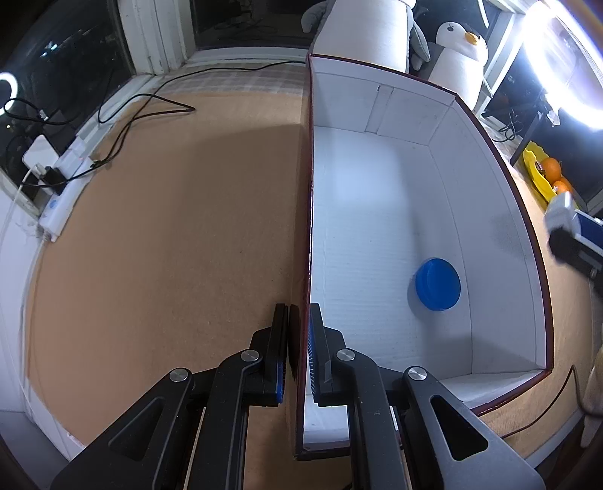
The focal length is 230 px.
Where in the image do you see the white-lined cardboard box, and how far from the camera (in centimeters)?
(490, 210), 17 cm
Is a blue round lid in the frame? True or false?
true
